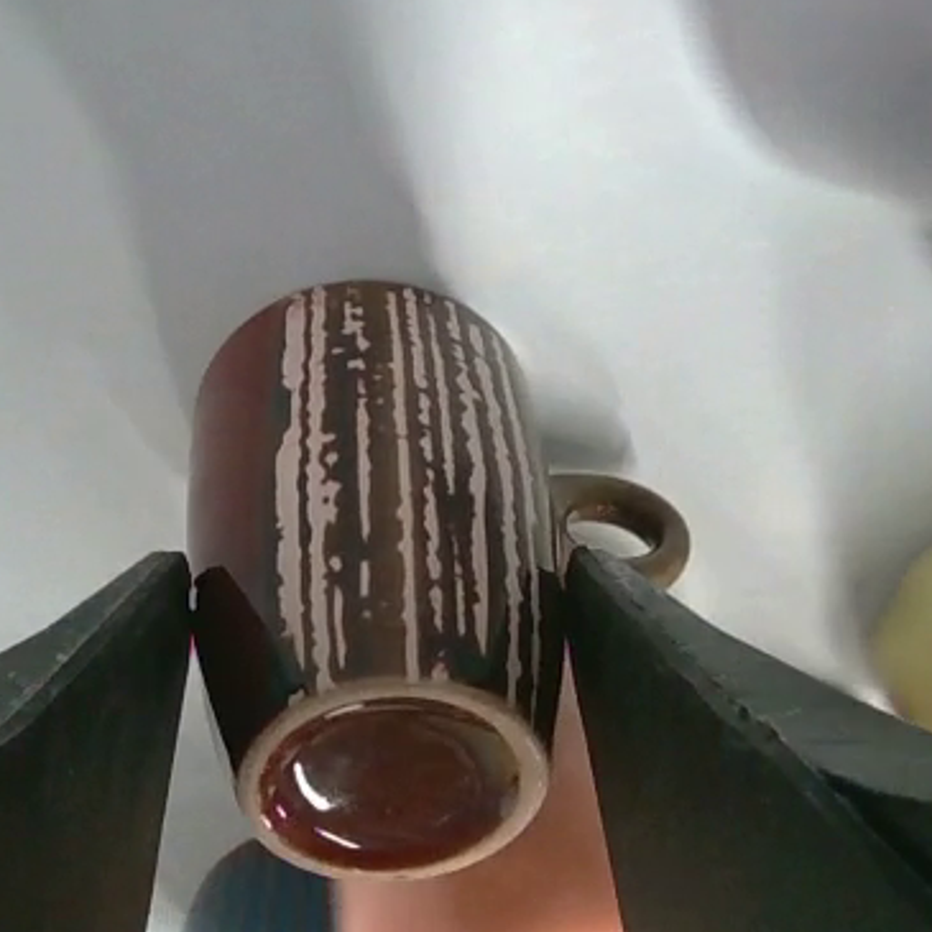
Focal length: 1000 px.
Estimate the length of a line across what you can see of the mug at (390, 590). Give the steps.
Real span ≈ 6.3 cm
Opposite edges: (191, 477), (558, 686)
Apparent span = √((558 - 191)² + (686 - 477)²) = 422 px
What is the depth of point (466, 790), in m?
0.13
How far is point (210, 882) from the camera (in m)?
0.28
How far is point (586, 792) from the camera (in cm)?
16.6
